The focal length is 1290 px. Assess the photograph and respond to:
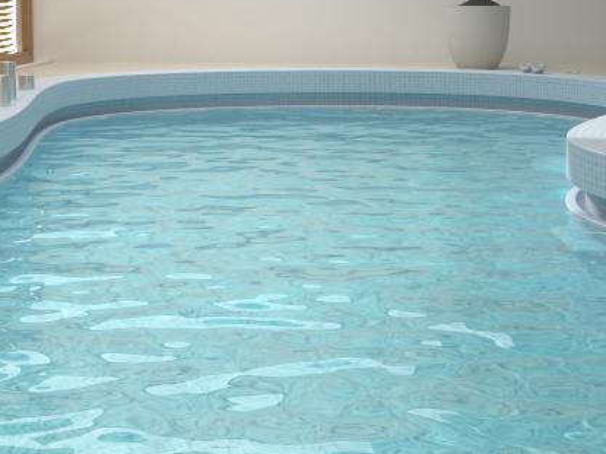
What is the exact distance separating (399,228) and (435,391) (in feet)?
7.82

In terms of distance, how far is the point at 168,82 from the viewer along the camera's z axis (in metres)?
11.4

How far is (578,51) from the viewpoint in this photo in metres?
13.9

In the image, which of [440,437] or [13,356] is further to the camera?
[13,356]

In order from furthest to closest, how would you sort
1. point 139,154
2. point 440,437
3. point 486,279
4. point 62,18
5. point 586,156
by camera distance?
point 62,18 > point 139,154 > point 586,156 > point 486,279 > point 440,437

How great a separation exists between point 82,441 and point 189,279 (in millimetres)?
1738

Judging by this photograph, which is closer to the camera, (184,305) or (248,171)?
(184,305)

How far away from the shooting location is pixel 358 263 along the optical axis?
5.18 meters

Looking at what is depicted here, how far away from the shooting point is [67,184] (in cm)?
723

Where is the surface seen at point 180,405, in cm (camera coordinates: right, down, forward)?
(-32, 46, 348)

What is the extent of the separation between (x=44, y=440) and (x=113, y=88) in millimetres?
8052

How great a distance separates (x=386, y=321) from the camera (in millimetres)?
4296

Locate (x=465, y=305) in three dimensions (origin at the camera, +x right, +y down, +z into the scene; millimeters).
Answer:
(559, 269, 4504)

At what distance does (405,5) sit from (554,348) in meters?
10.3

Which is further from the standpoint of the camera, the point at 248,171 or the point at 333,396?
the point at 248,171

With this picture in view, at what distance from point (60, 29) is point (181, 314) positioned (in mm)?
10395

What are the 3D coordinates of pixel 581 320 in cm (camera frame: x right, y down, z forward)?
(92, 31, 430)

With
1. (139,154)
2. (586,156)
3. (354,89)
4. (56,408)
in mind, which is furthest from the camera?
(354,89)

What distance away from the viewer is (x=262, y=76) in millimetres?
11696

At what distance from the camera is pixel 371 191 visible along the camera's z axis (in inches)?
273

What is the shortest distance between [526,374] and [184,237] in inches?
92.2

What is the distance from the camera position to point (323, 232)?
582 cm

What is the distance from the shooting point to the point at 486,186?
7.13 meters
